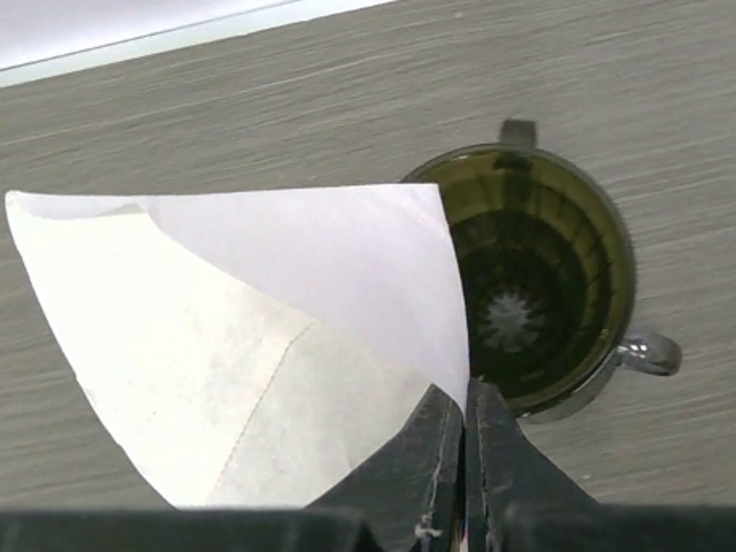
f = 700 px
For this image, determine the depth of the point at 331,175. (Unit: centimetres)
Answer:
47 centimetres from the camera.
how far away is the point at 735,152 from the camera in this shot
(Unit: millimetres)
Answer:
Looks like 414 millimetres.
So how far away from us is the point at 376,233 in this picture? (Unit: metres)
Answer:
It's about 0.15 metres away.
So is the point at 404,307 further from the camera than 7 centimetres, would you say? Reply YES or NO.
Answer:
YES
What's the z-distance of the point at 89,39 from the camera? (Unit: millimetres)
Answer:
That's 525 millimetres.
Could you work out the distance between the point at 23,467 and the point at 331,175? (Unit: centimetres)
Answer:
approx 27 centimetres
